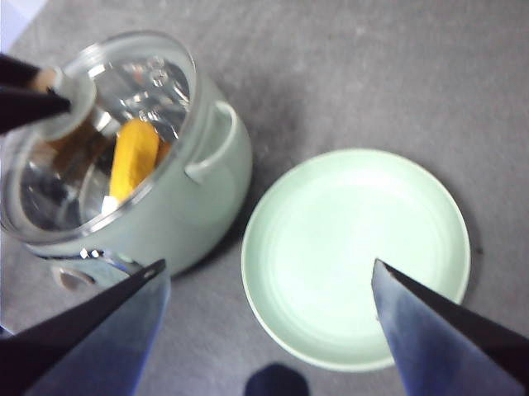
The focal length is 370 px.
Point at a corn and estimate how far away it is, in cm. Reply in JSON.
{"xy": [136, 157], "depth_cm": 39.5}
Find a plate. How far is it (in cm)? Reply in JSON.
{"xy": [355, 256], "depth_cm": 34.9}
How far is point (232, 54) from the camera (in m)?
0.572
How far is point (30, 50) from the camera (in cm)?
85.2
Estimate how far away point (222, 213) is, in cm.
37.5
